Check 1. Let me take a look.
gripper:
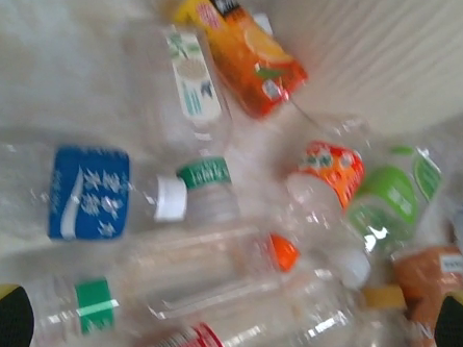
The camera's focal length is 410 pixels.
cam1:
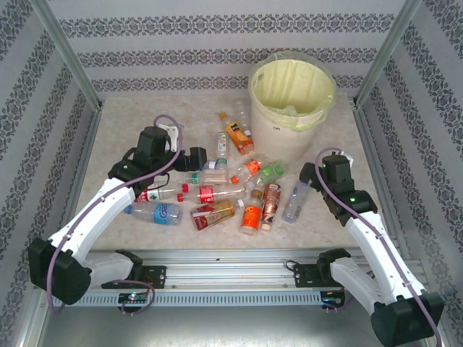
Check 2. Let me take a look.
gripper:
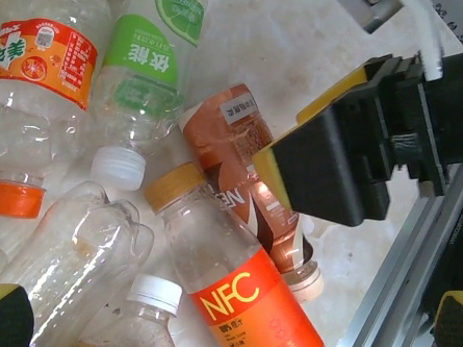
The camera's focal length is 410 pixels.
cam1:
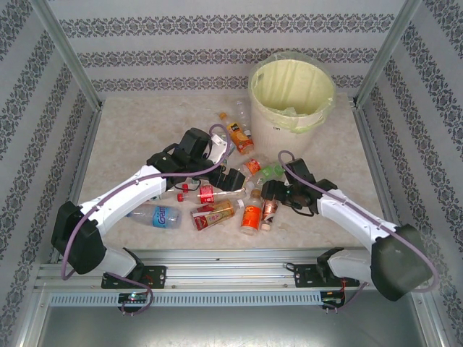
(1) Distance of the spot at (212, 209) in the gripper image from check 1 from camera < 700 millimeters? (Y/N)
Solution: Y
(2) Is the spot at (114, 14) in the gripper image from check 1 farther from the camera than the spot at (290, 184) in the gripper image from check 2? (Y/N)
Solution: Y
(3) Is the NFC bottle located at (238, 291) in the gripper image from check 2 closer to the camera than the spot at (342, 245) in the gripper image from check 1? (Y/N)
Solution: Y
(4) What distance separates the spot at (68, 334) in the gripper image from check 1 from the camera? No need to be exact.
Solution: Approximately 240 millimeters
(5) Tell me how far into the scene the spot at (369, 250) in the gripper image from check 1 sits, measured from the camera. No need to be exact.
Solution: Approximately 341 millimeters
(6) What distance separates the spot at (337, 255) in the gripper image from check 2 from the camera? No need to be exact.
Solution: Approximately 356 millimeters
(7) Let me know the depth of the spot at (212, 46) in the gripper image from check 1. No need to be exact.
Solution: Approximately 355 millimeters
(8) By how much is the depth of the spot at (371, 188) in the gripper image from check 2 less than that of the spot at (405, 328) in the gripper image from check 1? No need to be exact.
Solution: 155 millimeters
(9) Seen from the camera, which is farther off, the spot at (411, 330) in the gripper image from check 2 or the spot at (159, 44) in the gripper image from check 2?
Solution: The spot at (411, 330) in the gripper image from check 2
